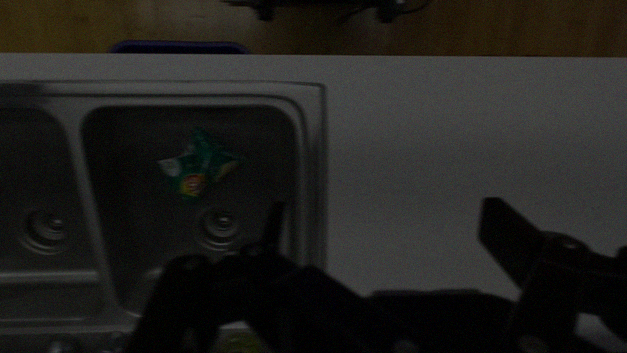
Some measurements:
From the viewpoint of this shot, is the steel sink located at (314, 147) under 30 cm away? No.
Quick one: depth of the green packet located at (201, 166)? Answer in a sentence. Looking through the camera, the green packet located at (201, 166) is about 69 cm away.
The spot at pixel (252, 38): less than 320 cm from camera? Yes.
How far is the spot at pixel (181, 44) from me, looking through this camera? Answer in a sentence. The depth of the spot at pixel (181, 44) is 88 cm.
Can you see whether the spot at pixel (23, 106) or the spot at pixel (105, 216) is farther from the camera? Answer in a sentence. Of the spot at pixel (23, 106) and the spot at pixel (105, 216), the one sitting further away is the spot at pixel (105, 216).
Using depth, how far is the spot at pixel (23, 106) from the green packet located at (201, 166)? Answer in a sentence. Going straight from the spot at pixel (23, 106) to the green packet located at (201, 166) covers 29 cm.
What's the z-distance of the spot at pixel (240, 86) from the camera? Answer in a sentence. The spot at pixel (240, 86) has a depth from the camera of 57 cm.
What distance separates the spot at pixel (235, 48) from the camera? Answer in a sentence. Measured from the camera, the spot at pixel (235, 48) is 89 cm away.
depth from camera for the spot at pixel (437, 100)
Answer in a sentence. Measured from the camera, the spot at pixel (437, 100) is 59 cm away.
